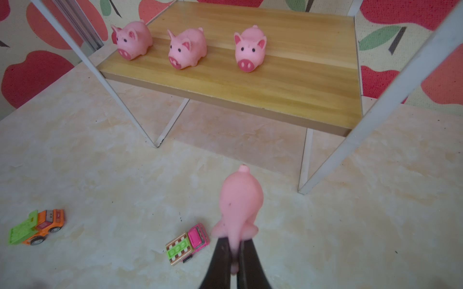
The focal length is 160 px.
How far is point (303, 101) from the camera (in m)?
0.149
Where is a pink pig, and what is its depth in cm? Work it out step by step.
Location: (134, 38)
Edges: (116, 43), (150, 33)
Apparent span = sqrt((150 - 116)^2 + (43 - 33)^2) = 35 px
Actual span: about 4.0 cm
Depth = focal length * actual span / apparent span = 160 * 4.0 / 35 = 18.3 cm
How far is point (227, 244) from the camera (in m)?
0.074
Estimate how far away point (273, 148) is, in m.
0.311
